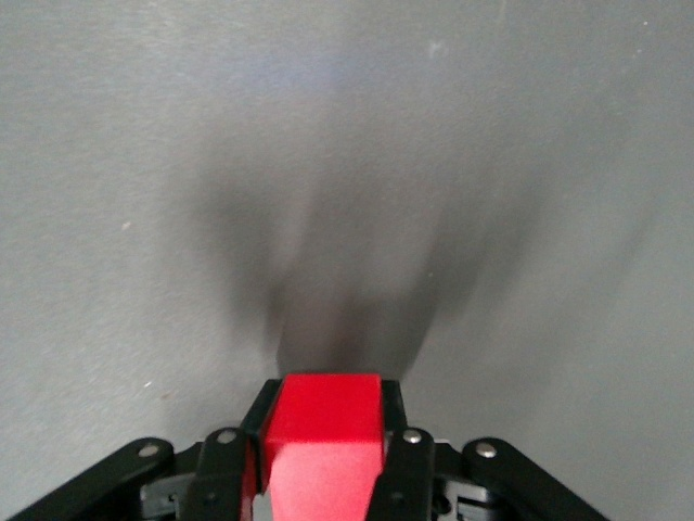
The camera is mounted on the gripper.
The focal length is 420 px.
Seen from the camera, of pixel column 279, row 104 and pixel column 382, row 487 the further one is pixel column 279, row 104.
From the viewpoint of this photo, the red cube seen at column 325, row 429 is 12.2 cm away.
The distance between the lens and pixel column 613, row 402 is 19.9 cm.
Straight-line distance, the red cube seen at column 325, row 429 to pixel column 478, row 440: 4.3 cm.
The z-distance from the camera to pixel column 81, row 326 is 14.4 cm.
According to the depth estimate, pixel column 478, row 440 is 11.3 cm from the camera.
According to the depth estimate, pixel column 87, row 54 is 11.9 cm from the camera.
